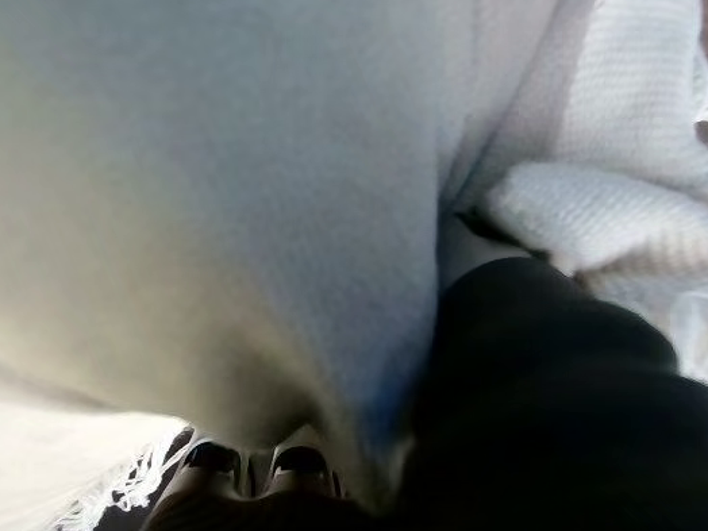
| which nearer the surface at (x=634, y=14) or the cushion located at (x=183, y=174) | the cushion located at (x=183, y=174) |
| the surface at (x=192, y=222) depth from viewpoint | 6.1 cm |
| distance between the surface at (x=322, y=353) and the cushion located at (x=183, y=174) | 3.4 cm |
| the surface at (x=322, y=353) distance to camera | 6.4 cm |
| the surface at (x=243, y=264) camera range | 6.2 cm |
